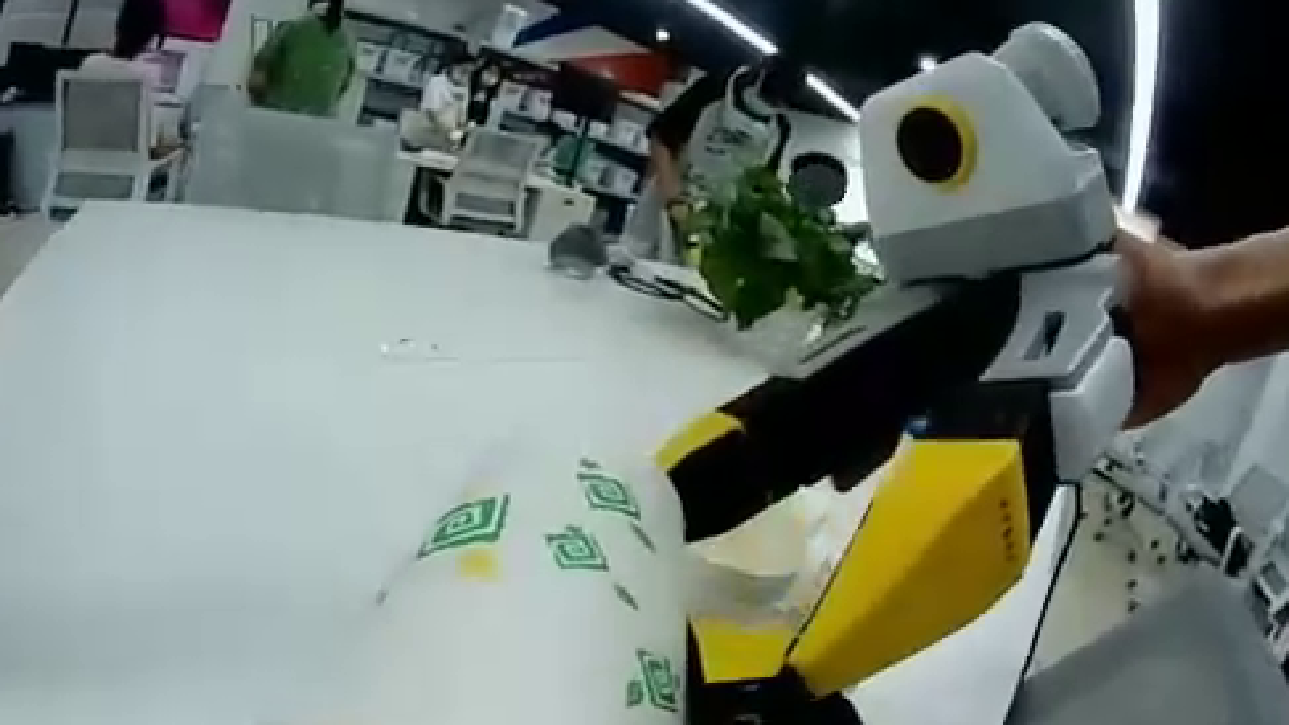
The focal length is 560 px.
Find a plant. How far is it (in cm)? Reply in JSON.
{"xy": [766, 247], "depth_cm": 82.9}
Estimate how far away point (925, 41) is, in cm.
367.0
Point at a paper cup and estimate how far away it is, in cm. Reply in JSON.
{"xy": [573, 631], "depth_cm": 6.6}
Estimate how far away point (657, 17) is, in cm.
558.8
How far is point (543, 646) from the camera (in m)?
0.061
